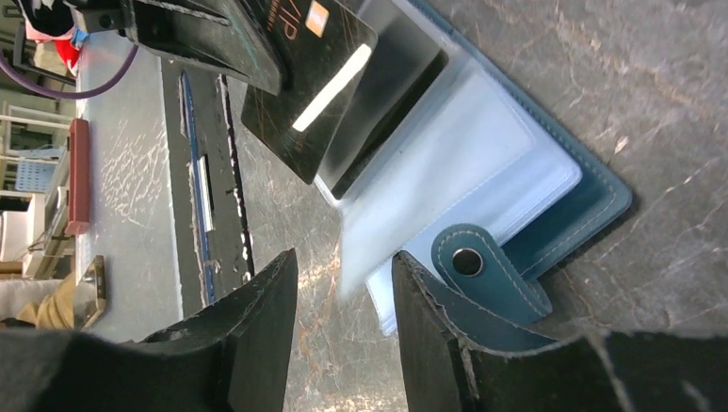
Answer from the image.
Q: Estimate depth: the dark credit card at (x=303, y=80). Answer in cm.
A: 17.4
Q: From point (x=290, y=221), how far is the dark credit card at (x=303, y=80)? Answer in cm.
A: 10.4
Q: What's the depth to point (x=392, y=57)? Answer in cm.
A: 18.0
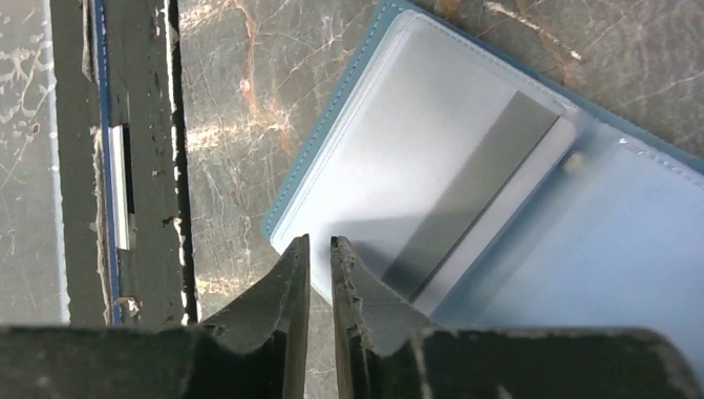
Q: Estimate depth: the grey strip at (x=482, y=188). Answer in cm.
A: 12.8
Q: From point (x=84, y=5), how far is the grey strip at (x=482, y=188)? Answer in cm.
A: 25.3
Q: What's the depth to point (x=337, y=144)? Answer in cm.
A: 14.8
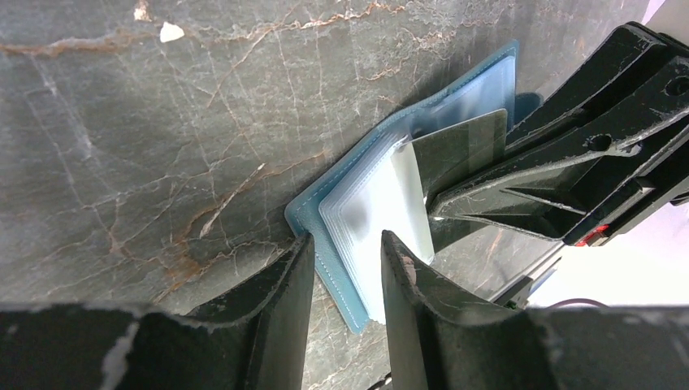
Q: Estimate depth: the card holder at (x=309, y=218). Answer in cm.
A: 14.5
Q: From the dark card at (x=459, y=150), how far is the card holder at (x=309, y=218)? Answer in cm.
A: 7.9
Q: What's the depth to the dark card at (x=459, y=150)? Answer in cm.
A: 16.8
